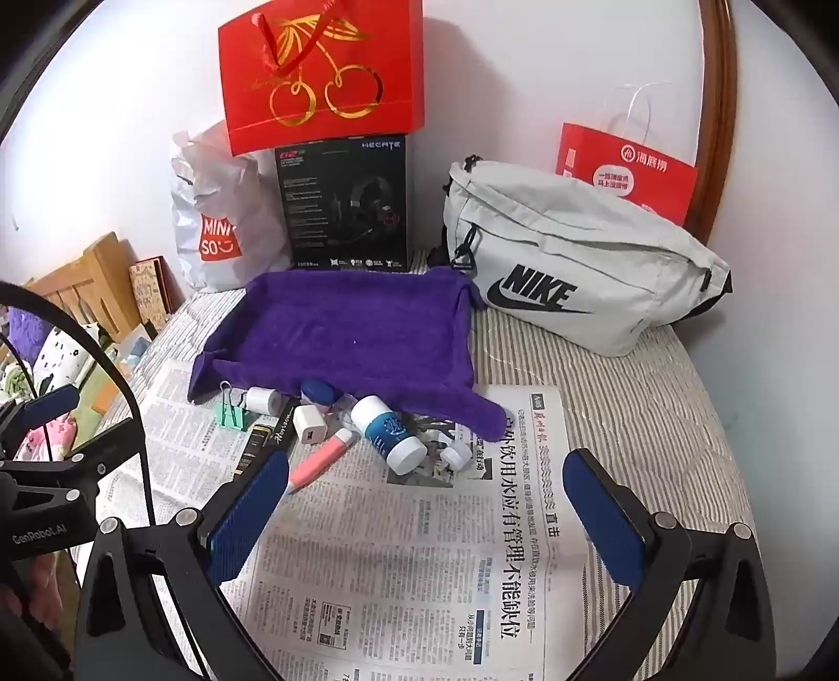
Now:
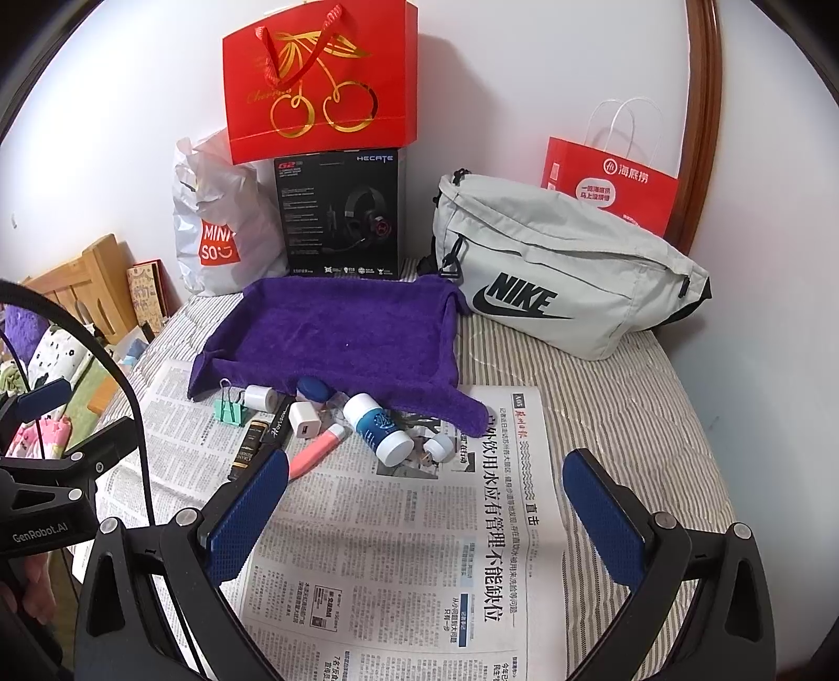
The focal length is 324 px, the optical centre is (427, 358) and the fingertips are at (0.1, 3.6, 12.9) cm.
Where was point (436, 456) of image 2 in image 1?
[452, 464]
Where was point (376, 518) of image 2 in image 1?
[387, 531]
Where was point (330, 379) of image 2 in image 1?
[336, 380]
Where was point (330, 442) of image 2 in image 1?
[337, 449]
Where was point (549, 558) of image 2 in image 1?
[570, 571]
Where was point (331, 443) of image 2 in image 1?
[338, 450]
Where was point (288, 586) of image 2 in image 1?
[294, 602]
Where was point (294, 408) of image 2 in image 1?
[298, 412]
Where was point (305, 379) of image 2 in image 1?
[310, 380]
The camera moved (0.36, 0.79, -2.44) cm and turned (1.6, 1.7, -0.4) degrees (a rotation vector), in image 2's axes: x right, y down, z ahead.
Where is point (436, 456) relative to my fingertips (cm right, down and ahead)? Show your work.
Same point in image 1: (452, 464)
Lens distortion: small
Without the rotation = (452, 464) rotated by (-1.6, -1.7, 0.4) degrees = (442, 474)
Shift in y = 474 − 456 = 18 px
Pixels from centre = 474 − 358 = 116 px
Depth = (focal length × move down − pixels from centre × move ahead) / shift = (324 × 0.79 − 116 × (-2.44)) / 18 = (255.96 − (-283.04)) / 18 = 539 / 18 = 29.9 cm
Right of the camera ≈ 0.8 cm
Down from the camera ≈ 9.4 cm
Offset = (right, down, depth) − fingertips = (0.8, 9.4, 29.9) − (0.1, 3.6, 12.9) = (0.7, 5.8, 17.0) cm
Is that point where the fingertips would close? no
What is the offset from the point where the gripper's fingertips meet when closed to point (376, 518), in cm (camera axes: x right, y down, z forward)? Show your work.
Same point in image 1: (387, 531)
Lens distortion: too large to triangulate
Depth ≈ 25.9 cm
Right of the camera ≈ -4.6 cm
Down from the camera ≈ 14.2 cm
Offset = (right, down, depth) − fingertips = (-4.6, 14.2, 25.9) − (0.1, 3.6, 12.9) = (-4.7, 10.6, 13.0) cm
Is that point where the fingertips would close? no
